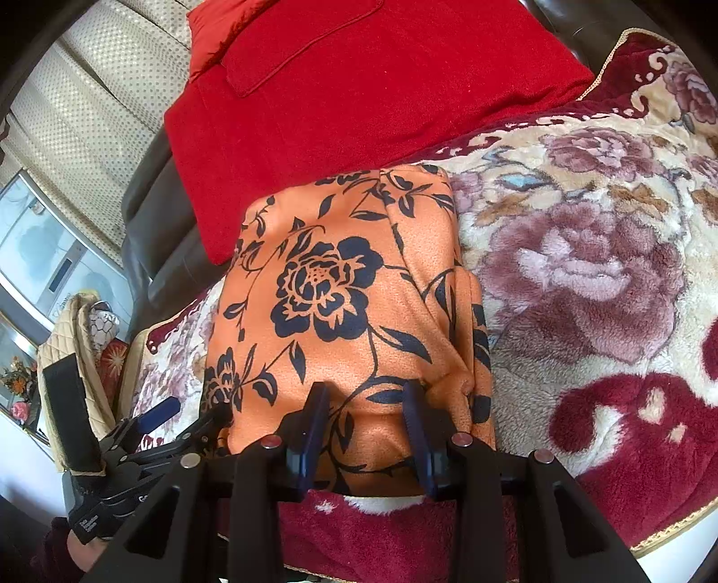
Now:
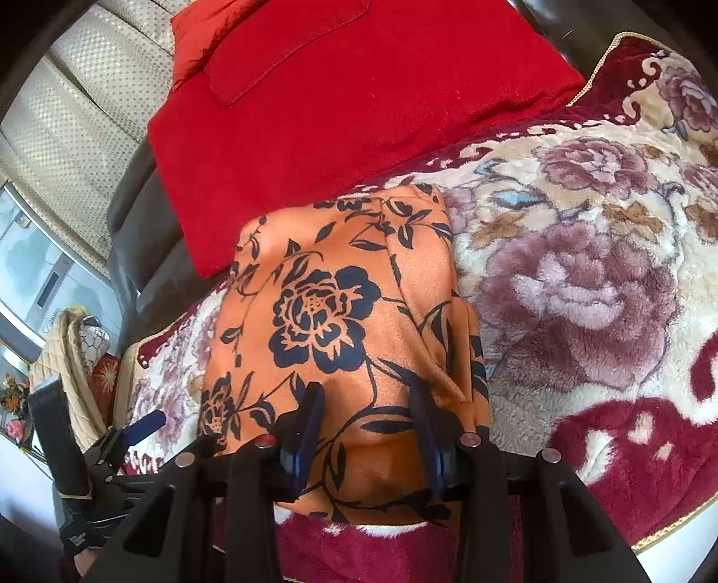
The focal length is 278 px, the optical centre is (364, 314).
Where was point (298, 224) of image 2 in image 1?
[302, 200]
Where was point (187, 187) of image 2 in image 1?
[202, 175]
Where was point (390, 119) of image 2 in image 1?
[402, 110]
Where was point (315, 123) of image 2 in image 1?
[329, 113]
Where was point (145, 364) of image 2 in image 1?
[153, 350]
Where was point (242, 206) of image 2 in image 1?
[257, 194]
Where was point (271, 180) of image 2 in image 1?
[285, 169]
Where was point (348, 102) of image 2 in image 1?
[361, 94]
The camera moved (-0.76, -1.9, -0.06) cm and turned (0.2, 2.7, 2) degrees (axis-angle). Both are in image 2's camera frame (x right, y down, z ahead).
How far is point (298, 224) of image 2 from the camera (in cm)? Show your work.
Same point in image 1: (302, 200)
Lens distortion: too large to triangulate
Depth: about 21.2 cm
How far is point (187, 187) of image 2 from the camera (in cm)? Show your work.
Same point in image 1: (202, 175)
Lens distortion: too large to triangulate
Depth: about 48.3 cm
